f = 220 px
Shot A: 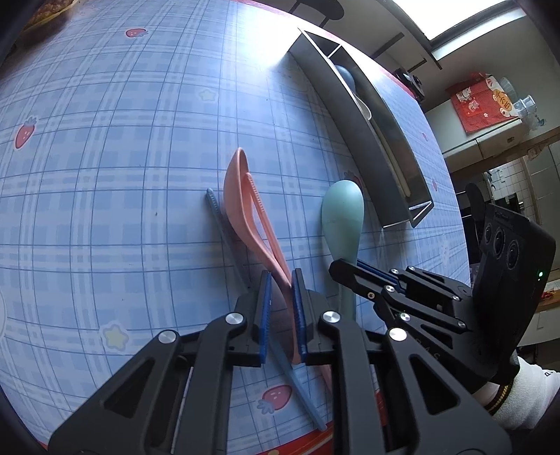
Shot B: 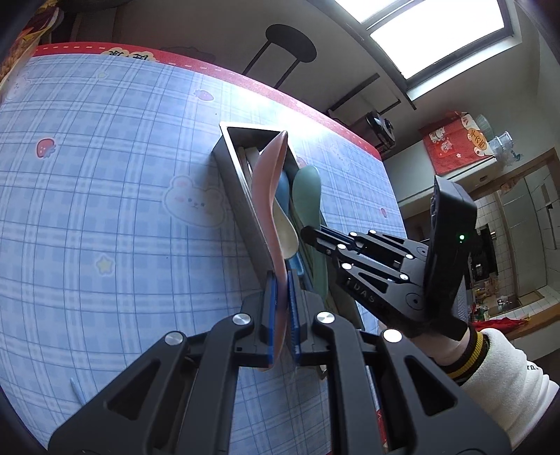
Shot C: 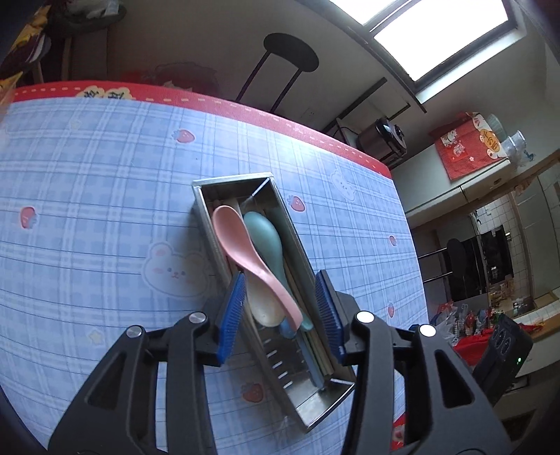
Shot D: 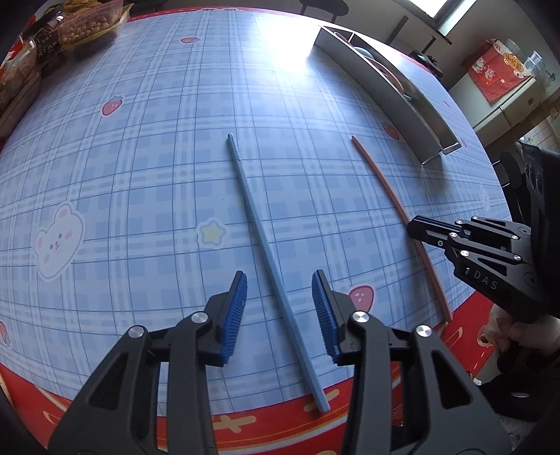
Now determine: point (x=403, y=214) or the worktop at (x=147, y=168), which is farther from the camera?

Point (x=403, y=214).

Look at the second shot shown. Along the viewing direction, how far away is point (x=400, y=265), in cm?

Roughly 18.0 cm.

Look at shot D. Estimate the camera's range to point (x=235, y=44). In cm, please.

Roughly 22.0 cm.

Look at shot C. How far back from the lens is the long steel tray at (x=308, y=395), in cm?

Roughly 20.1 cm.

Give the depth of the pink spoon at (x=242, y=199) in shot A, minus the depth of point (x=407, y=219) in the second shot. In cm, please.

-189.5 cm.

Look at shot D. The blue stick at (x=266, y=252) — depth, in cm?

Roughly 14.2 cm.

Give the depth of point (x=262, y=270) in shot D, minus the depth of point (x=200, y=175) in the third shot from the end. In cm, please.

-7.9 cm.

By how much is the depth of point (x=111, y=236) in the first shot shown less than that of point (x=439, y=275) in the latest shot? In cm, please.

8.3 cm.

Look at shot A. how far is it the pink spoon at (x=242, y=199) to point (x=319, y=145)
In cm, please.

Roughly 11.9 cm.

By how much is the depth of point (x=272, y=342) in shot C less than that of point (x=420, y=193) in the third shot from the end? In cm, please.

129.9 cm.

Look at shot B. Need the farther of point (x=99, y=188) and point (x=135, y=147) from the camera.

Point (x=135, y=147).

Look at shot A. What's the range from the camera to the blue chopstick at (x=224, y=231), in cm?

Roughly 13.8 cm.

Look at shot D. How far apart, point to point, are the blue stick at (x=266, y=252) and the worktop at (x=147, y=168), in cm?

Roughly 11.1 cm.

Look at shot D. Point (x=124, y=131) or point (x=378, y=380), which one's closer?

Point (x=378, y=380).

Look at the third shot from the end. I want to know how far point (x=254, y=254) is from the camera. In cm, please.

Roughly 21.6 cm.

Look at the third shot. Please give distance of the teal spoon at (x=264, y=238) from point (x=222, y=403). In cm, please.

Roughly 18.1 cm.

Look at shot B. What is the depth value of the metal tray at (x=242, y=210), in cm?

Roughly 21.3 cm.

